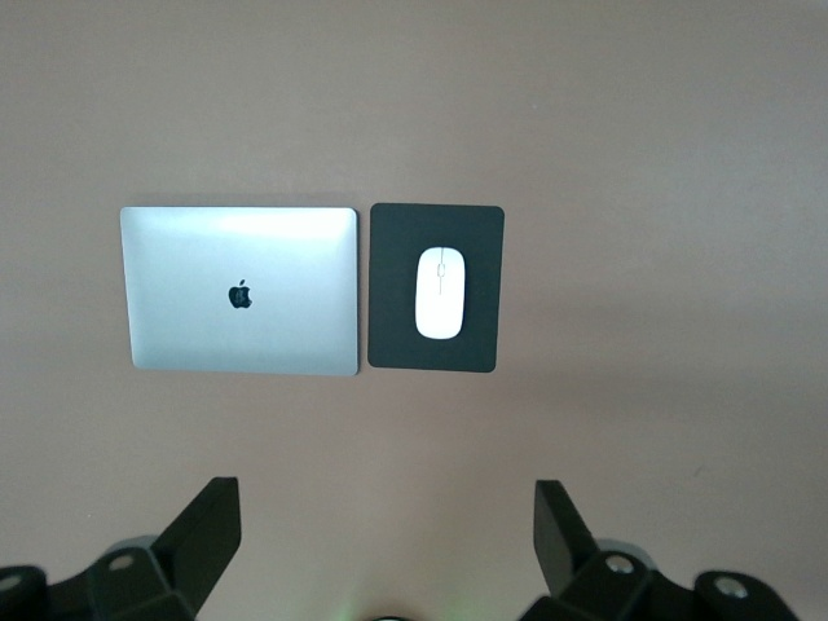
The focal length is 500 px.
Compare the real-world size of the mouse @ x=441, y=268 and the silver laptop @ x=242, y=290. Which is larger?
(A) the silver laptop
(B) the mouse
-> A
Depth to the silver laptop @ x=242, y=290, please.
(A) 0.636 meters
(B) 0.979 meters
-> A
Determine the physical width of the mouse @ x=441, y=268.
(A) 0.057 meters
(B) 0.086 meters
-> A
